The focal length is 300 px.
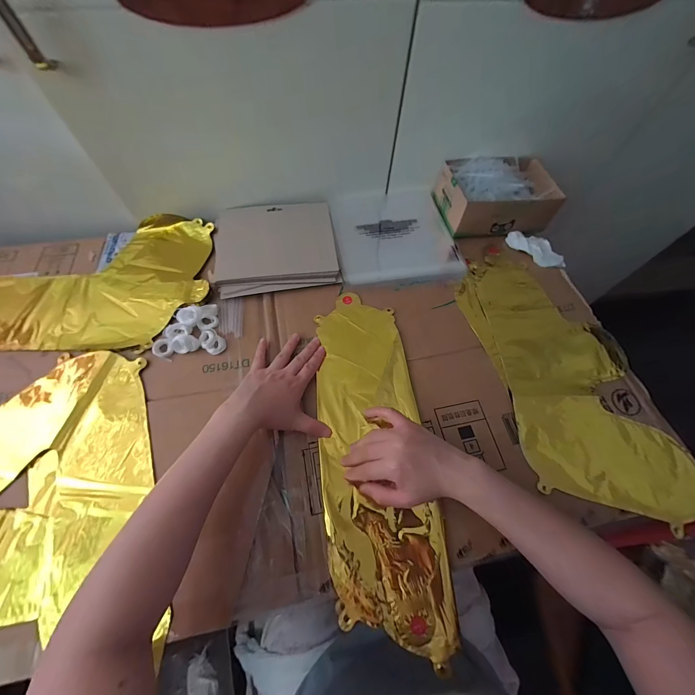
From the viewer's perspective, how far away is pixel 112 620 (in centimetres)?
21.4

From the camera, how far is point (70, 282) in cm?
47.5

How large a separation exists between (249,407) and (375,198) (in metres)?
0.536

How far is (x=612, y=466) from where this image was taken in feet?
1.267

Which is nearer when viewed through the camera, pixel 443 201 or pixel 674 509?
pixel 674 509

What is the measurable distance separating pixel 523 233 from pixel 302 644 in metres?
0.737

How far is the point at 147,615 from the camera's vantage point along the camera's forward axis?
0.740ft

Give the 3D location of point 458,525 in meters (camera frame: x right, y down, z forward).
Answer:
(0.128, 0.206, 0.344)

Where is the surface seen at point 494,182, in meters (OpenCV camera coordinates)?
(0.251, -0.282, 0.505)

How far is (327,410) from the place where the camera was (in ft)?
1.299

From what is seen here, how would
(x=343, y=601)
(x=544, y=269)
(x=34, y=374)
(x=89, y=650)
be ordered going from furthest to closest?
(x=544, y=269), (x=34, y=374), (x=343, y=601), (x=89, y=650)

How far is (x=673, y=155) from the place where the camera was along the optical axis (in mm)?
703

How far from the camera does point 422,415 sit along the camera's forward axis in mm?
398

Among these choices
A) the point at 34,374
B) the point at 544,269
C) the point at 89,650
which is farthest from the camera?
the point at 544,269

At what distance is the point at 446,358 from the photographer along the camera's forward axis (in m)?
0.432

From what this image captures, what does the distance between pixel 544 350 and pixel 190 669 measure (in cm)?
97.5

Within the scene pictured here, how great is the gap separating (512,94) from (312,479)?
2.722ft

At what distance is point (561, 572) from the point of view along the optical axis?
0.287 metres

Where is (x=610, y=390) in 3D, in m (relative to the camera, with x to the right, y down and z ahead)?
(0.377, 0.061, 0.425)

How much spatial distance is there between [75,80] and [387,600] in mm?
697

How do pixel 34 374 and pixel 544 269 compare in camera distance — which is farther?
pixel 544 269

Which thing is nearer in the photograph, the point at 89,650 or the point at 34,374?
the point at 89,650

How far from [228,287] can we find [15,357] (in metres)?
0.300
